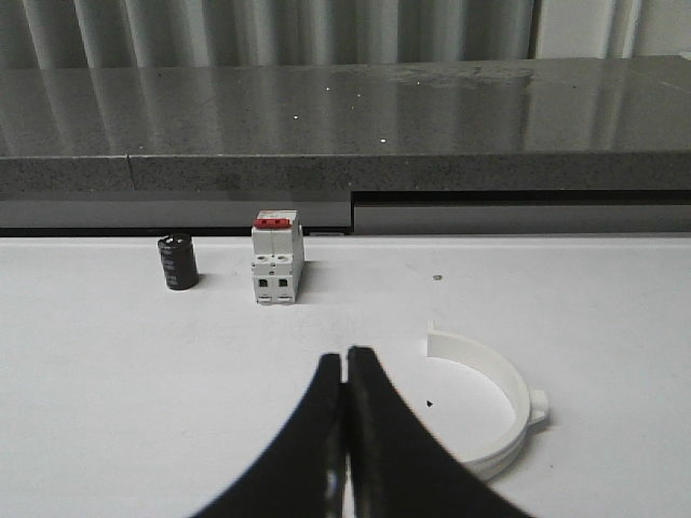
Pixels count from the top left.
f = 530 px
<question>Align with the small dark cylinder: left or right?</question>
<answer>Left, I think.</answer>
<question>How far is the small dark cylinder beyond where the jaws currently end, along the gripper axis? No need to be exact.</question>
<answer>35 centimetres in the pointing direction.</answer>
